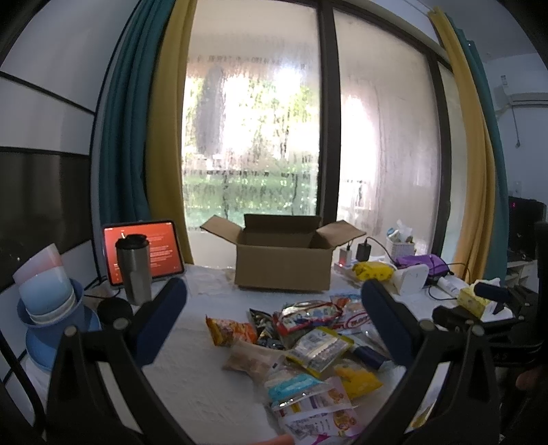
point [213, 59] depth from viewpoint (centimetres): 65.5
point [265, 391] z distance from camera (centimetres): 23.8
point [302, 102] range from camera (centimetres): 75.5
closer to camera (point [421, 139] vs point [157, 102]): point [157, 102]
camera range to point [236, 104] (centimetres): 71.7
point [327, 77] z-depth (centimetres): 70.9
